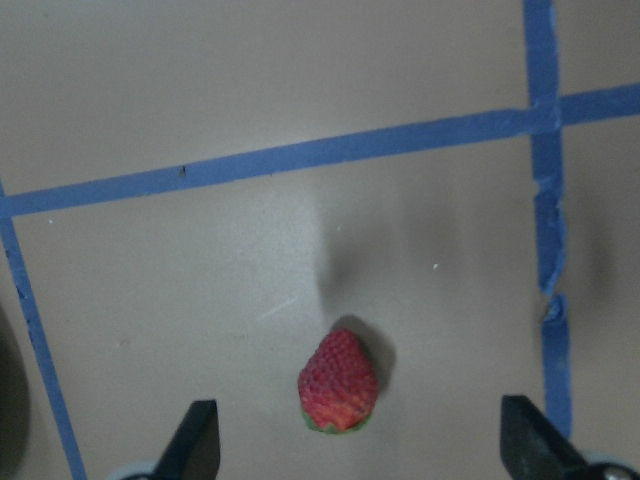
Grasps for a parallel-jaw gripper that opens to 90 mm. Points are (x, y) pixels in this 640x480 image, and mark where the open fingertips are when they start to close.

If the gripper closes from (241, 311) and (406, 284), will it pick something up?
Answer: No

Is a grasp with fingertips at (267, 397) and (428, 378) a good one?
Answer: Yes

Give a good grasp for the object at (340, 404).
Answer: [[283, 349], [405, 401]]

